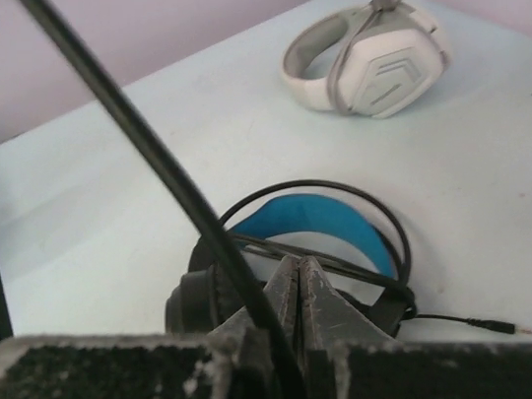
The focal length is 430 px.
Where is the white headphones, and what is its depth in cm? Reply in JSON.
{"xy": [393, 59], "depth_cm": 43.8}
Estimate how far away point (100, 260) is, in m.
0.426
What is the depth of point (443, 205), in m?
0.408
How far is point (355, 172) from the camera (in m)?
0.452
